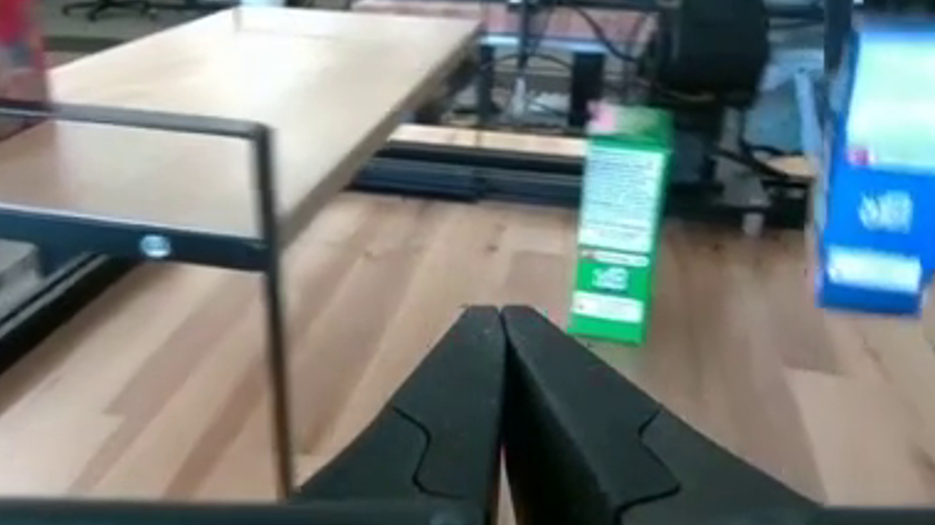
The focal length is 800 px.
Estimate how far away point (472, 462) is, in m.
0.064
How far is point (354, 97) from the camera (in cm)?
38.6
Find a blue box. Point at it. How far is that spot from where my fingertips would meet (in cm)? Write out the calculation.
Where the fingertips would meet: at (509, 345), depth: about 11.0 cm
Blue box: at (886, 183), depth: about 32.8 cm
Ahead = object depth - fingertip depth = 32.8 - 11.0 = 21.8 cm
Right of the fingertips: about 17.6 cm
Down from the fingertips: about -2.8 cm
Straight-line distance = sqrt(ahead^2 + right^2 + down^2) = sqrt(21.8^2 + 17.6^2 + (-2.8)^2) = 28.2 cm
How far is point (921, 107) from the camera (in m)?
0.315
